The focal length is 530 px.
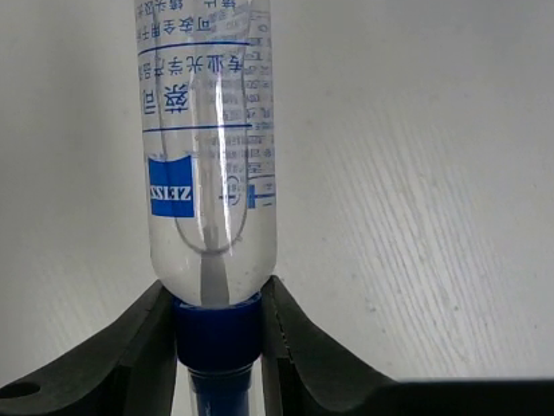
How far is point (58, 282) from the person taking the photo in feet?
0.98

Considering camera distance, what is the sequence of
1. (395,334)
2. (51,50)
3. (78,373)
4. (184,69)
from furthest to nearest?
(395,334), (51,50), (184,69), (78,373)

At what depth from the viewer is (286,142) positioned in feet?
1.01

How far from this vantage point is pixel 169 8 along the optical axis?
0.11 m

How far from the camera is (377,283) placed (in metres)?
0.32

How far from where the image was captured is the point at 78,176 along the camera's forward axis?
295 mm

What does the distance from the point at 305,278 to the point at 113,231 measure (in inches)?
4.51

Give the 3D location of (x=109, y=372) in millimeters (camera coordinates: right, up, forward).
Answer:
(-26, -25, 79)

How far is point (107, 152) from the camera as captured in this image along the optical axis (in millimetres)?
296

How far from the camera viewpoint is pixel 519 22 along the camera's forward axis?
12.48 inches

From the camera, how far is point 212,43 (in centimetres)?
11.1

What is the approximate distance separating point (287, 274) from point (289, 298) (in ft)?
0.62

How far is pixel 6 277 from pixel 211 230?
0.23 metres

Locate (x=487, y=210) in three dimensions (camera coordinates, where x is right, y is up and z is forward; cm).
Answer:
(12.4, -0.1, 32.2)

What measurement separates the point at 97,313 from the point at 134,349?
0.23m

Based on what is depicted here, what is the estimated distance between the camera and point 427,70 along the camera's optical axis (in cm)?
31.3

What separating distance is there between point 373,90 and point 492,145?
0.08 metres

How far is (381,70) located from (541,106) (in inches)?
3.83

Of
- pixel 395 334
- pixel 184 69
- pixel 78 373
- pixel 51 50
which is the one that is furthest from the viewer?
pixel 395 334

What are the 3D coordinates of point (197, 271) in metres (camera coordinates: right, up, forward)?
(-0.018, -0.015, 0.121)

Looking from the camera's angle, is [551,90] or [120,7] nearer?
[120,7]

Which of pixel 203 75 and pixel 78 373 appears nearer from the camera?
pixel 78 373

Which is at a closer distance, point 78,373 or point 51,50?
point 78,373
